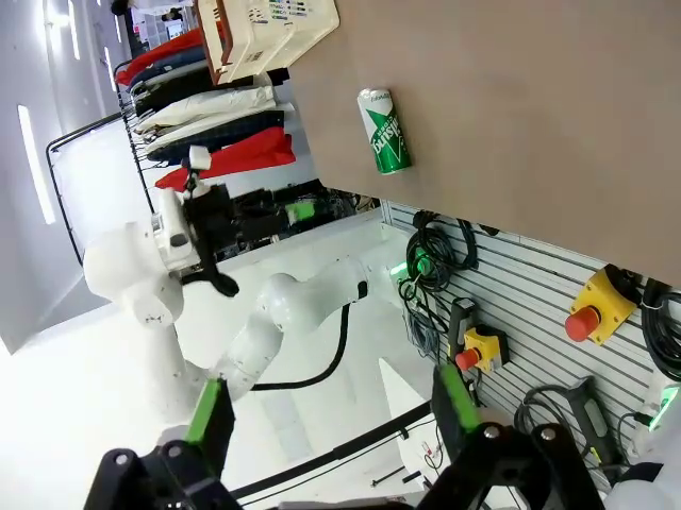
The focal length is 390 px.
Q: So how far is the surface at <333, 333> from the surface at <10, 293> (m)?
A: Close to 2.02m.
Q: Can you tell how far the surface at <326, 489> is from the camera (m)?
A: Looks like 1.90m.
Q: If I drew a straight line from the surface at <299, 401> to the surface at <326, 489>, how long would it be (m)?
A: The distance is about 0.54m.
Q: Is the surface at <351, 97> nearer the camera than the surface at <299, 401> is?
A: Yes.
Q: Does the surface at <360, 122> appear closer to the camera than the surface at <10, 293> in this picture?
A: Yes.
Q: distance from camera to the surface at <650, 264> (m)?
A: The surface at <650, 264> sits about 0.26m away.
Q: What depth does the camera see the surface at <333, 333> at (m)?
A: 1.98m, roughly.
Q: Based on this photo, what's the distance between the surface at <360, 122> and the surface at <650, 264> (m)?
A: Just about 0.56m.
